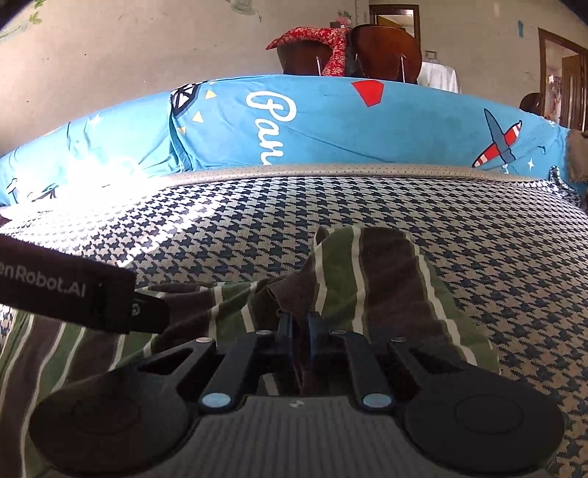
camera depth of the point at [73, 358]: 14 centimetres
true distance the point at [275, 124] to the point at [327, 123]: 9 centimetres
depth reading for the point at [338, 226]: 29 centimetres
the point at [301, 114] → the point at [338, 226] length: 24 centimetres
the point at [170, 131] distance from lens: 40 centimetres
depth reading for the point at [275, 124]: 42 centimetres
